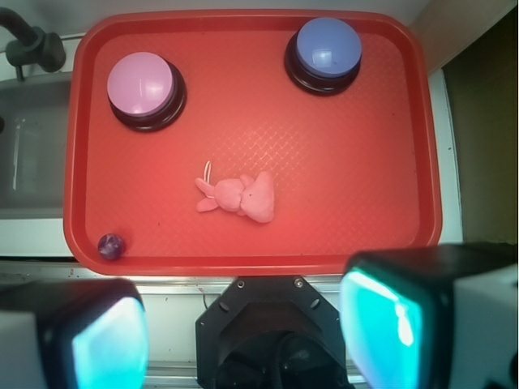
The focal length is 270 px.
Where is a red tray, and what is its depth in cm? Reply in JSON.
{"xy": [341, 203], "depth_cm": 29.1}
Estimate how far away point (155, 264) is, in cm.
27.5
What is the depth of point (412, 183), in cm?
29.6
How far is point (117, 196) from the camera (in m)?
0.29
